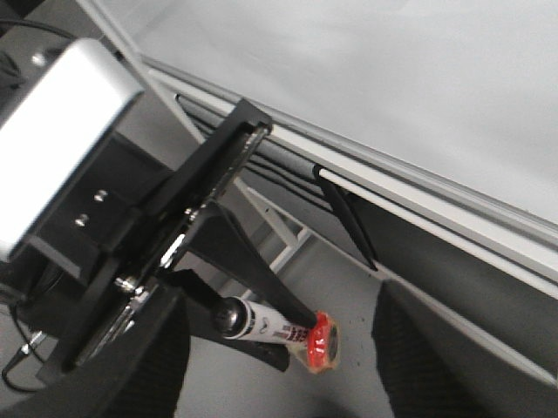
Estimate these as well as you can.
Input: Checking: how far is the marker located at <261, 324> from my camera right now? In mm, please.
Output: 173 mm
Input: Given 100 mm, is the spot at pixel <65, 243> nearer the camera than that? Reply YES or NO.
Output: NO
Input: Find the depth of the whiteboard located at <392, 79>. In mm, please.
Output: 280 mm
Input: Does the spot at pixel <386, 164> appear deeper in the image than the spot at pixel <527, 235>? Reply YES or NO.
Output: YES
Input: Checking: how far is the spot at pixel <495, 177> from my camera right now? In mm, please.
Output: 279 mm
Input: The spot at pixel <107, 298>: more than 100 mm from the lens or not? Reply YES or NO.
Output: YES
